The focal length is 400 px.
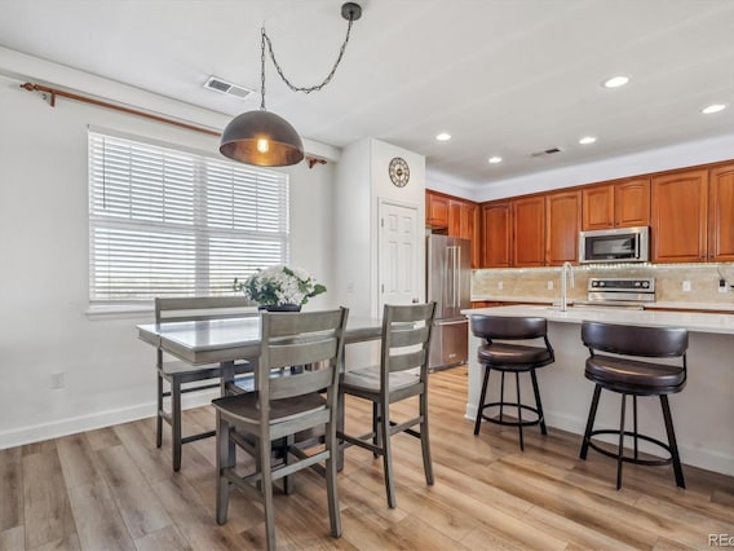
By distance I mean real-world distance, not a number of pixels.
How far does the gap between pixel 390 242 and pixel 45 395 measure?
316cm

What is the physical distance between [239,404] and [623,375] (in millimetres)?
1938

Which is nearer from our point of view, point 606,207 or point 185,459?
point 185,459

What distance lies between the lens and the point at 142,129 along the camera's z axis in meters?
3.28

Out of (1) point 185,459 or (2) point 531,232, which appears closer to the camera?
(1) point 185,459

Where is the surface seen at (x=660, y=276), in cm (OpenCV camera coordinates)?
(356, 1, 470)

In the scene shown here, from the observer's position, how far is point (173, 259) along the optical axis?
346 cm

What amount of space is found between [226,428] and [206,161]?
2.63m

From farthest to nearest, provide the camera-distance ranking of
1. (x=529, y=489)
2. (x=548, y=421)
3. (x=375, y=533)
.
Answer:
(x=548, y=421)
(x=529, y=489)
(x=375, y=533)

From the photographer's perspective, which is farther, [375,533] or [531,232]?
[531,232]

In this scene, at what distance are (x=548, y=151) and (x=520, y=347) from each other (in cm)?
284

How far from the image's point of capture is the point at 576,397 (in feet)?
9.22

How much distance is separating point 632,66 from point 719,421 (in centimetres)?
232

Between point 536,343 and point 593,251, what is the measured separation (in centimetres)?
256

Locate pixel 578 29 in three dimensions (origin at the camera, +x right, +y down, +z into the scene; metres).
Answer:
(1.24, -1.44, 2.30)

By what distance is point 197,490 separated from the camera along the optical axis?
2.11 meters

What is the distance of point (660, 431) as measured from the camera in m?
2.42

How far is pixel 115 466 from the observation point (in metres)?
2.40

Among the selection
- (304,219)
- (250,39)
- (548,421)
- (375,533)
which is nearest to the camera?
(375,533)

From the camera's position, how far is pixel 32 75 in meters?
2.73

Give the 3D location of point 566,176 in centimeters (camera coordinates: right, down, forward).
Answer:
(270, -133, 528)

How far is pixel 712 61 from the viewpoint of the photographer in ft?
8.45

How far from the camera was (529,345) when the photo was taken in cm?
296
